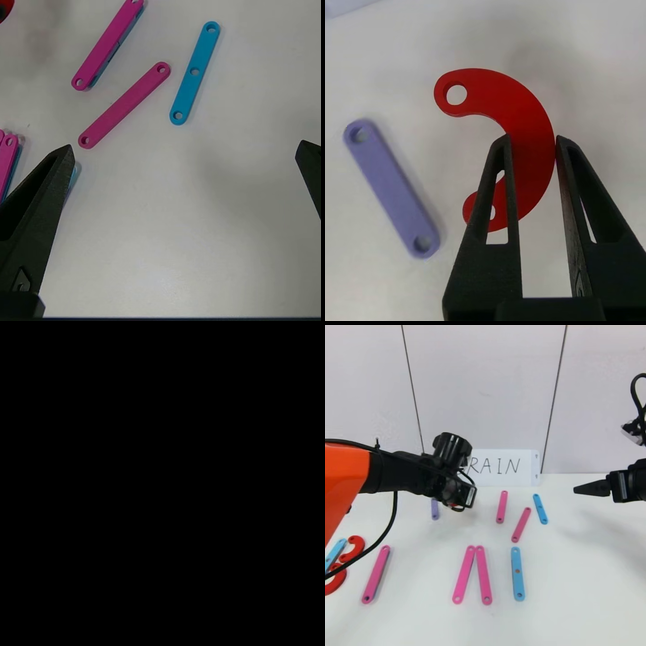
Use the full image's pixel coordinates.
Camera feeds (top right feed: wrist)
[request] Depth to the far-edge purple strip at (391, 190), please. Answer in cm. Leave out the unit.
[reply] 18.3
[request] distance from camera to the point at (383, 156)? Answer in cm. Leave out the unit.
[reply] 18.5
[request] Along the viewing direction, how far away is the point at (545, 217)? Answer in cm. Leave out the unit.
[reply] 17.1
